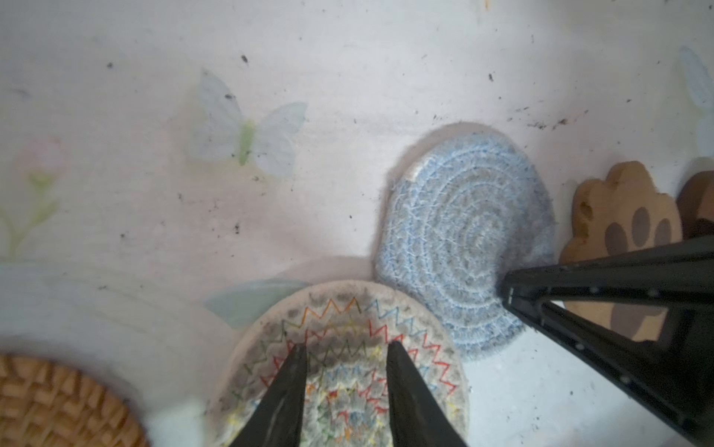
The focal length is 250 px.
**If I'm looking through this camera, how far away is the blue mat seen at (459, 240) in millimeters?**
122 millimeters.

**If I'm looking through this camera, how far away is the worktop seen at (348, 78) in millimeters?**
109 millimeters.

**If I'm looking through this camera, how far away is the zigzag-stitched mat seen at (339, 317) in millimeters?**
102 millimeters.

**If I'm looking through this camera, how far away is the spot at (55, 62) in millimeters?**
80 millimeters.

